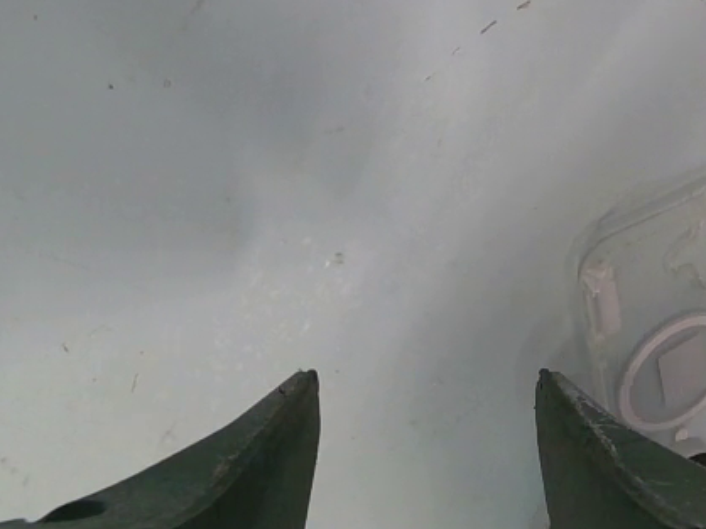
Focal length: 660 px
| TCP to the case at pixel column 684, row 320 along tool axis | 6.4 cm. |
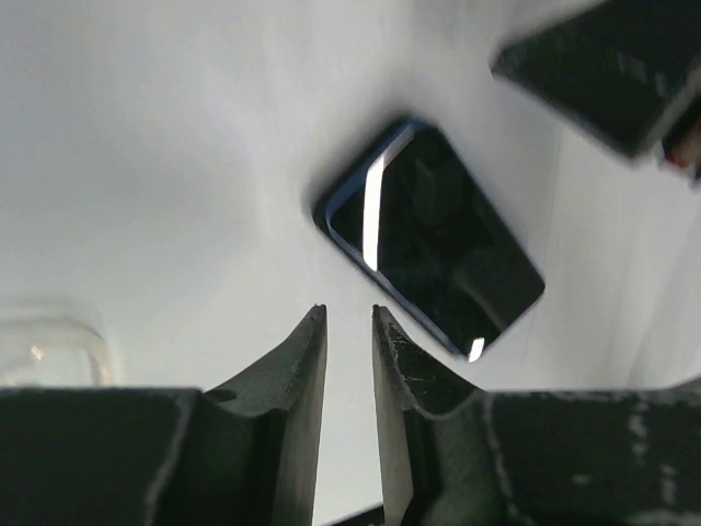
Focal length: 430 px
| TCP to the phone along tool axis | 7.5 cm. |
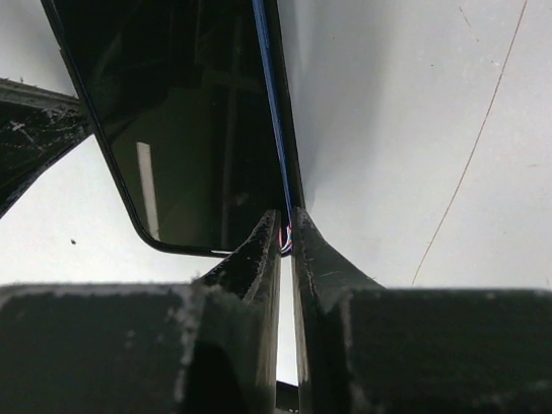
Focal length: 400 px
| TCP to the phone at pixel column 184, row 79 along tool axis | 2.9 cm. |
